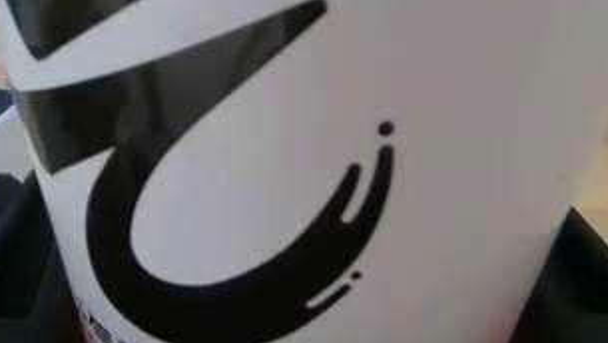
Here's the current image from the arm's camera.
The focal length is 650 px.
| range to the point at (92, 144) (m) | 0.064 |
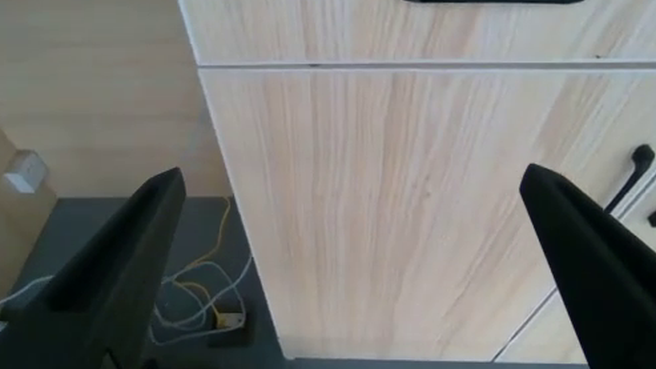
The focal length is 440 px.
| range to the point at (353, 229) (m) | 0.601 |
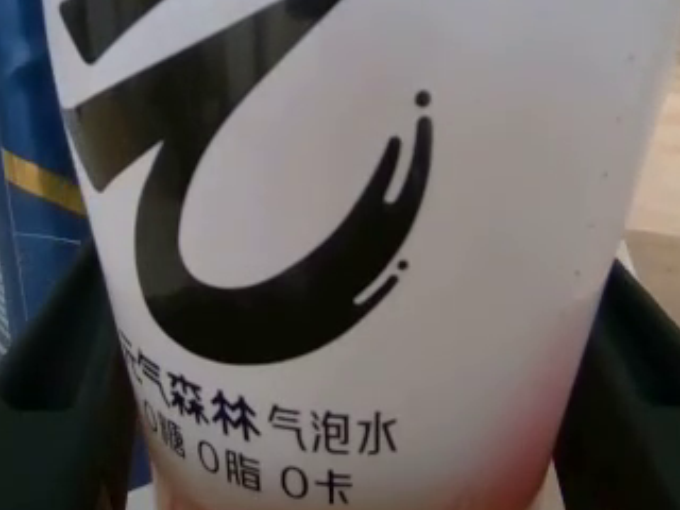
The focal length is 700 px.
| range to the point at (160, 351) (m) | 0.074 |
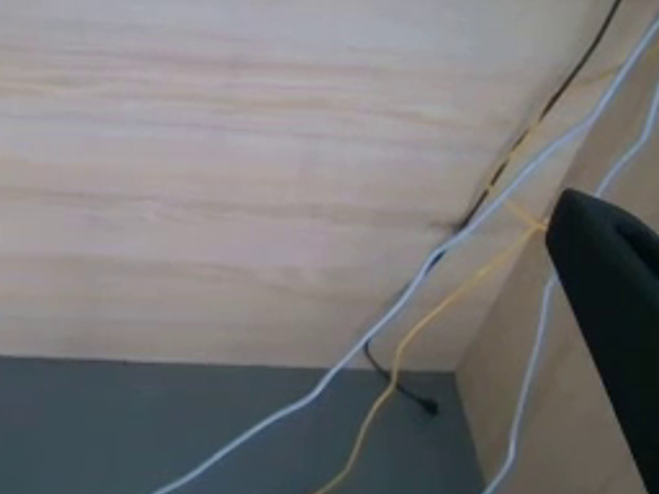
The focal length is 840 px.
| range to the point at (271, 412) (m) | 1.166 |
